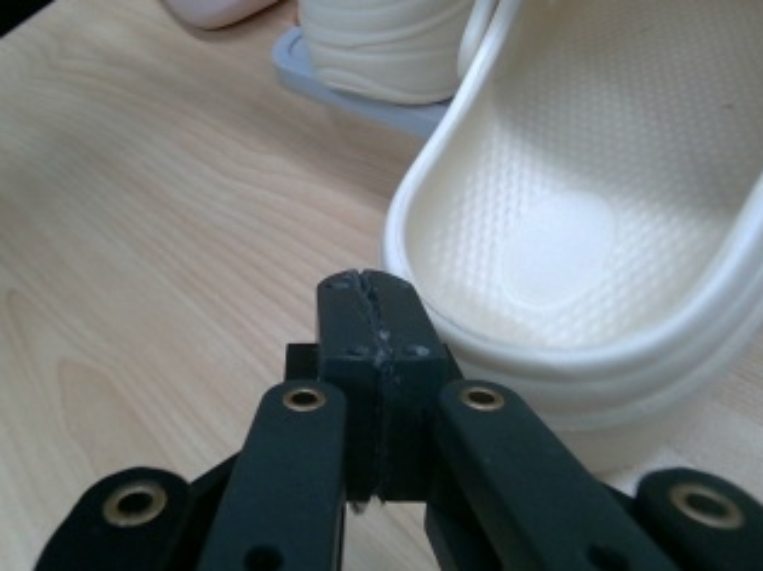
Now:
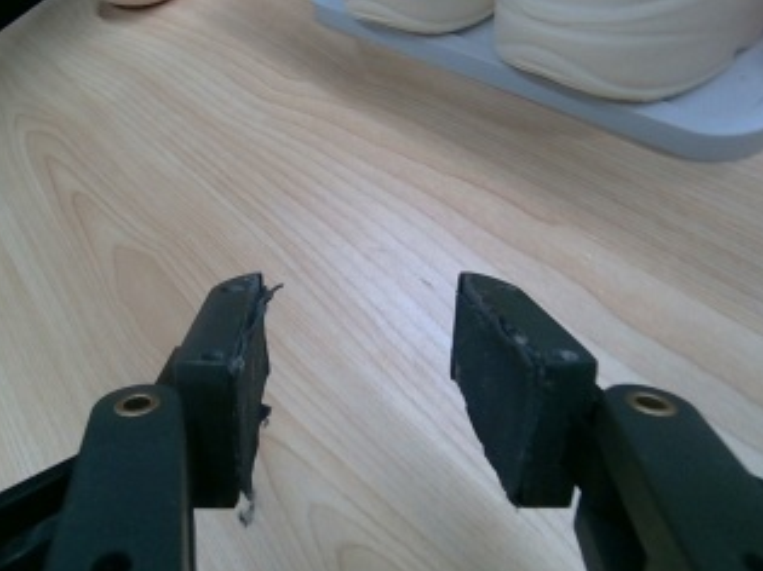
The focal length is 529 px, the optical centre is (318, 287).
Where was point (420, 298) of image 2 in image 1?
hidden
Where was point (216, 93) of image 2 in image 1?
[172, 168]
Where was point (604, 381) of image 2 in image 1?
hidden
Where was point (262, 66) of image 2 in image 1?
[223, 137]
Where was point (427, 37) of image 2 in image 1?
[409, 108]
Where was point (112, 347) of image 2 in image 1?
[60, 497]
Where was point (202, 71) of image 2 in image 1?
[154, 142]
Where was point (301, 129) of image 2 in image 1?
[273, 213]
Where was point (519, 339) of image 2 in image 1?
on the gripper
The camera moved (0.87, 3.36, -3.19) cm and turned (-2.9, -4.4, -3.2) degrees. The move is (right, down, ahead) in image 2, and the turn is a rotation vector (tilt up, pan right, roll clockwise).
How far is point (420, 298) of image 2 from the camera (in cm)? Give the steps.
Same point in image 1: hidden, so can't triangulate
Estimated depth ≈ 19.1 cm
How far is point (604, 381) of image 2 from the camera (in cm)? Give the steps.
Same point in image 1: hidden, so can't triangulate
Estimated depth ≈ 15.7 cm
